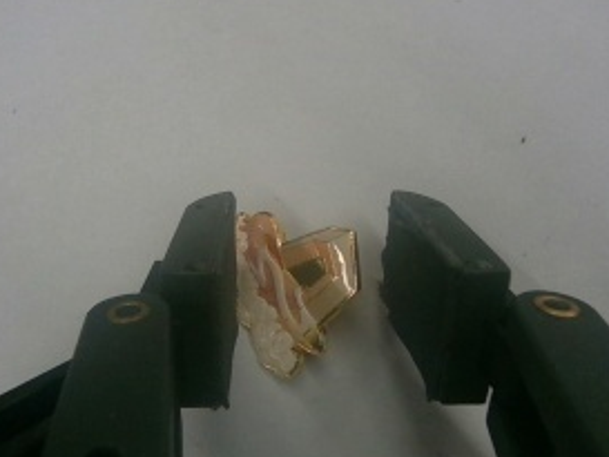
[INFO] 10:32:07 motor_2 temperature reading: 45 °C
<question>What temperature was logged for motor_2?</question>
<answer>The logged temperature for motor_2 was 45 °C.</answer>
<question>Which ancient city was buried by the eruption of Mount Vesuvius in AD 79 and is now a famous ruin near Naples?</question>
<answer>Pompeii</answer>
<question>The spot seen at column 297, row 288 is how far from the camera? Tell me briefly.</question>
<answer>Close to 10.2 centimetres.</answer>
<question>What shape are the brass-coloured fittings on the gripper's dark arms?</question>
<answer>Round rings</answer>
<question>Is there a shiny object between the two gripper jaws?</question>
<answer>Yes, there is</answer>
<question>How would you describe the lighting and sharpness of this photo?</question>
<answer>The lighting is dim and the image is somewhat soft and grainy.</answer>
